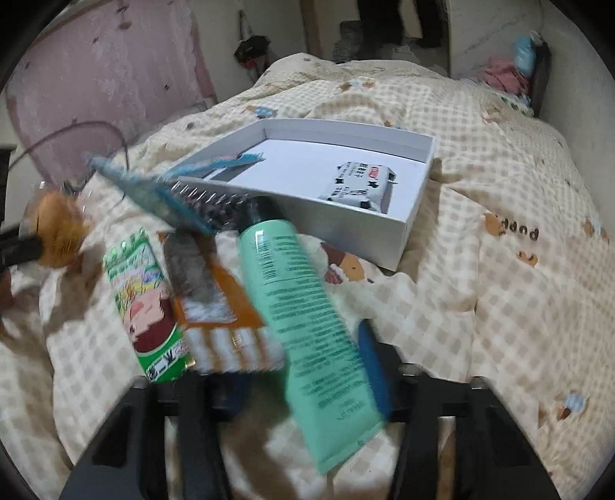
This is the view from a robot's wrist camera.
is the camera less than 12 inches away from the hairbrush at column 215, row 200
Answer in JSON.
Answer:
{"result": true}
How far would I have to move to get from the hairbrush at column 215, row 200 to the white box at column 399, row 230 in a straight line? Measure in inches. Answer in JSON.
Answer:
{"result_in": 5.4}
which one closer to camera, the spot at column 367, row 256 or the white box at column 399, row 230? Answer in JSON.
Answer:
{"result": "white box at column 399, row 230"}
depth of the spot at column 167, row 84
Measure in inches. Answer in JSON.
Answer:
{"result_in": 40.9}
The spot at column 501, row 266 is how far from the camera? Measure in inches. Answer in JSON.
Answer:
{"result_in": 5.2}
I'd like the distance from the camera to the spot at column 357, row 144. Measure in inches. Answer in JSON.
Answer:
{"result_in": 11.0}
